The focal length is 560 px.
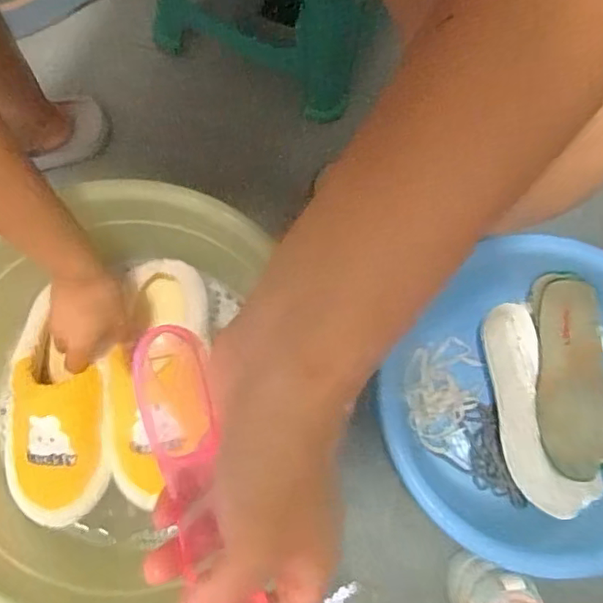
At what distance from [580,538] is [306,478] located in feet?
1.877

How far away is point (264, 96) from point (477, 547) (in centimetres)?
58.5

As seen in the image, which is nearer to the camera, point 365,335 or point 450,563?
point 365,335

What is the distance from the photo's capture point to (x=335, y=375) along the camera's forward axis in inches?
7.17

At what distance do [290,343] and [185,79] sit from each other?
688 mm

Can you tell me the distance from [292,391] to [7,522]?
1.625ft

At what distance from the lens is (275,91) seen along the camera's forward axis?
733mm

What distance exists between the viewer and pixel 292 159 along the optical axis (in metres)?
0.731

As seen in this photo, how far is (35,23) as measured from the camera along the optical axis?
747 millimetres

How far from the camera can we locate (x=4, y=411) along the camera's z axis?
60.5 cm

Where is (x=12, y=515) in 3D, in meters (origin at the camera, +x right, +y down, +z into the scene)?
(-0.290, 0.213, 0.550)

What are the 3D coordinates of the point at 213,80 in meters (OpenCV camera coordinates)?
(-0.125, -0.309, 0.763)

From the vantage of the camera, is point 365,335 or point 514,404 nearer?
point 365,335

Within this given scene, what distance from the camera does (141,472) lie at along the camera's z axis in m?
0.576

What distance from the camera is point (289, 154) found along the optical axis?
2.399ft

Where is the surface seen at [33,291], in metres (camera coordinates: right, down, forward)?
(-0.352, -0.014, 0.710)

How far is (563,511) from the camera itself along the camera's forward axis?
0.618 meters

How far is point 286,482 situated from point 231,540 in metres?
0.033

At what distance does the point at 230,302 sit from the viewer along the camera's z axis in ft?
2.145

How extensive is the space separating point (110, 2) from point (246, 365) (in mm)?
767
